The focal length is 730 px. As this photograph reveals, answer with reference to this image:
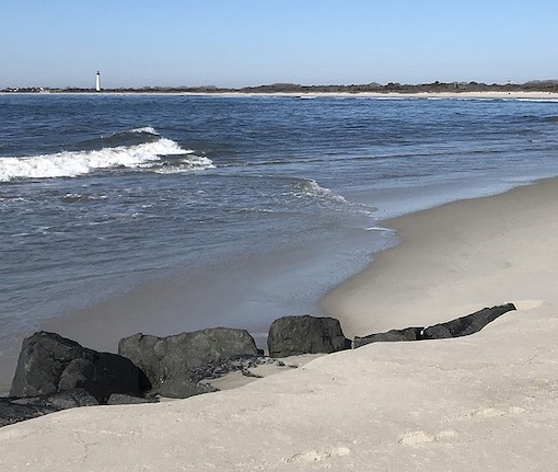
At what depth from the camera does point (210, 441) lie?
12.3 ft

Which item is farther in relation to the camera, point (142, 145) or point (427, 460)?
point (142, 145)

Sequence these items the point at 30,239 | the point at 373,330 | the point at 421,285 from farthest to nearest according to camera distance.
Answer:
1. the point at 30,239
2. the point at 421,285
3. the point at 373,330

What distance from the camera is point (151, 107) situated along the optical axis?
71.8 m

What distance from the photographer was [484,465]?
337cm

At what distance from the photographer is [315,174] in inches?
762

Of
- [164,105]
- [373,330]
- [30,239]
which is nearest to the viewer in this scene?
[373,330]

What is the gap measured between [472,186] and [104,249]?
8.91 metres

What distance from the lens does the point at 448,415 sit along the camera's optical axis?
155 inches

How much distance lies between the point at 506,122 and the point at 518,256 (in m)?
37.1

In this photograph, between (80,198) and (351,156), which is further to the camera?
(351,156)

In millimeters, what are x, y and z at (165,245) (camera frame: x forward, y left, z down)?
(10326, 1585, 137)

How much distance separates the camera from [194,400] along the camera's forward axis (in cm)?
439

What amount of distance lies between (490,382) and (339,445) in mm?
1265

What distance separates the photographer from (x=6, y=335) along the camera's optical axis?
22.0ft

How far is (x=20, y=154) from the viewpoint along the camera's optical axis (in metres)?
23.7

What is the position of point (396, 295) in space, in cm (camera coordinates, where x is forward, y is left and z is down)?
(796, -128, 64)

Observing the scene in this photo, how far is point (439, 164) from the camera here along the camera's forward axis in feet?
69.4

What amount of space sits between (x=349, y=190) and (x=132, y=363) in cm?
1090

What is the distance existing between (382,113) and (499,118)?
12.8 m

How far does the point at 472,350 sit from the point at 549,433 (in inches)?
54.3

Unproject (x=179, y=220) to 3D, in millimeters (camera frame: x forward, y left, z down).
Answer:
(12252, 1647, -257)

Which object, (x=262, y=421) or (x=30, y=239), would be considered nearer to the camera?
(x=262, y=421)
